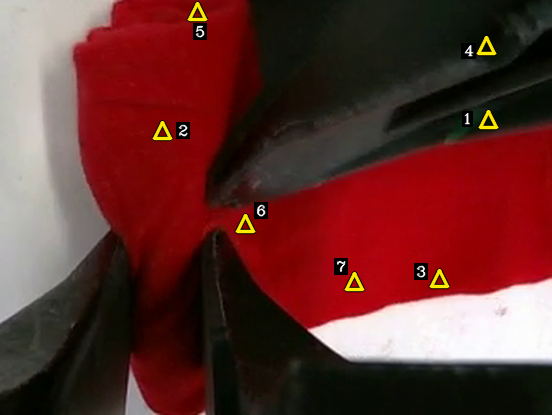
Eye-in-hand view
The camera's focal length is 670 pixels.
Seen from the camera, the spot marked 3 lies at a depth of 19 cm.
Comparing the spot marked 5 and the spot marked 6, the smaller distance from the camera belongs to the spot marked 5.
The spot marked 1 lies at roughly 13 cm from the camera.
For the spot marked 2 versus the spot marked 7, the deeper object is the spot marked 7.
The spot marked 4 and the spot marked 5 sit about 6 cm from each other.
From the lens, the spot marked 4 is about 8 cm away.
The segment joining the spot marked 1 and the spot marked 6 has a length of 6 cm.
